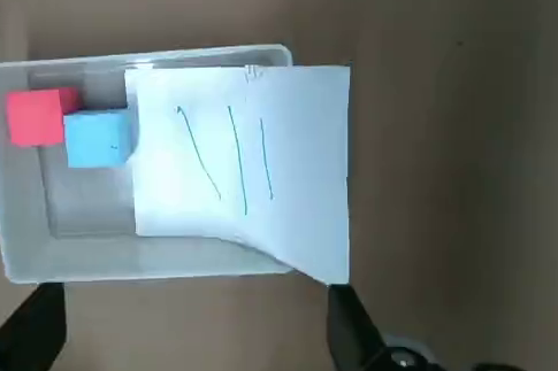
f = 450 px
Identify whether the paper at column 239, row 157 is left or right of the gripper in the image.
Options: right | left
Answer: right
How far in front of the end effector tip, along its axis, is the paper?
Options: 24.9 cm | 39.8 cm
Answer: 39.8 cm
